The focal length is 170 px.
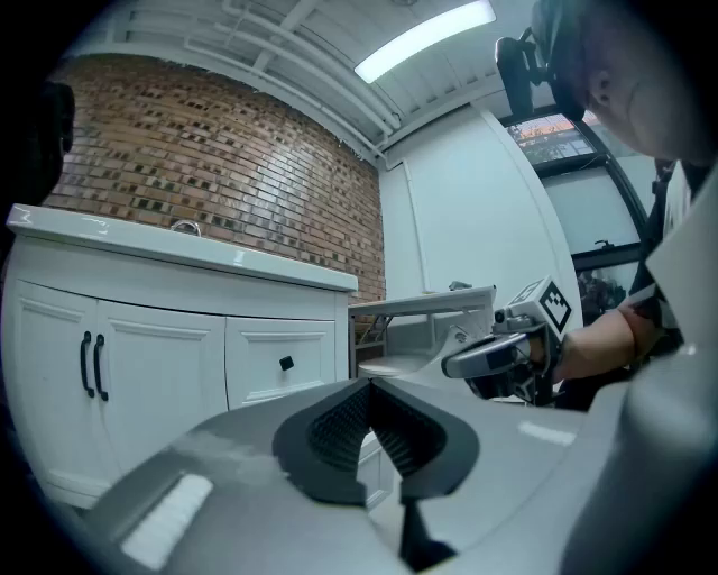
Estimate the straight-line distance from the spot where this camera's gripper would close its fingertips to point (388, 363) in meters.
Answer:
0.88

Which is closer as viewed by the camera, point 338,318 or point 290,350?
point 290,350

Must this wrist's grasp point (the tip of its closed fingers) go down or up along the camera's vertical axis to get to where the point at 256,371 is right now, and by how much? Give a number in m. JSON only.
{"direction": "down", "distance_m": 0.133}

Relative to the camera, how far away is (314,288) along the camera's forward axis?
0.47m

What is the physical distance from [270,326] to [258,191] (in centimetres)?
85.4

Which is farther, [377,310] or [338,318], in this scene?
[377,310]

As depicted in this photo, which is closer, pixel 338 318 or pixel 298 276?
pixel 298 276

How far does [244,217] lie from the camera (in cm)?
73.7

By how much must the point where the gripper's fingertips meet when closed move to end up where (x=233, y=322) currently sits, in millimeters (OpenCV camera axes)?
(-281, 19, 202)

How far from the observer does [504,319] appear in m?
0.20

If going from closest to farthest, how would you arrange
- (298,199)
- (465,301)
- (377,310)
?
(465,301), (377,310), (298,199)

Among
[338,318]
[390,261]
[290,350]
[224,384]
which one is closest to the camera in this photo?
[224,384]

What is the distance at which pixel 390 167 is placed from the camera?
1.59m

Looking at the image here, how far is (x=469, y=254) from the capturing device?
1047mm

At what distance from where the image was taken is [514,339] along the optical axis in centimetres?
14.6

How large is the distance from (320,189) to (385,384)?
4.337 feet

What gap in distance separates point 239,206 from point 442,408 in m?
1.06

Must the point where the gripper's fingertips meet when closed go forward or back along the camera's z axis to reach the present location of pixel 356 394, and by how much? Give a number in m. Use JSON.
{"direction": "back", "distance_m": 0.022}

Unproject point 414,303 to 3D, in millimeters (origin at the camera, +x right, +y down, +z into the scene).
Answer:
(226, 62, 695)

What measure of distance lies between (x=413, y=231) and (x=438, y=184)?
477 mm

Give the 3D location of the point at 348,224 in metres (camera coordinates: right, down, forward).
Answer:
(-0.098, -0.504, 1.260)

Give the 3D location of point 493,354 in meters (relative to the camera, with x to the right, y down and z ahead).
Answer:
(0.143, 0.071, 0.149)

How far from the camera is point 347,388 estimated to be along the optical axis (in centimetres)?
9.2

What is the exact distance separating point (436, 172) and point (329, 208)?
1.02m

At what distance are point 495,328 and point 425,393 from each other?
0.21 metres

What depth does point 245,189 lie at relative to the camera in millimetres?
741

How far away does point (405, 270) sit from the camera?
1.36 meters
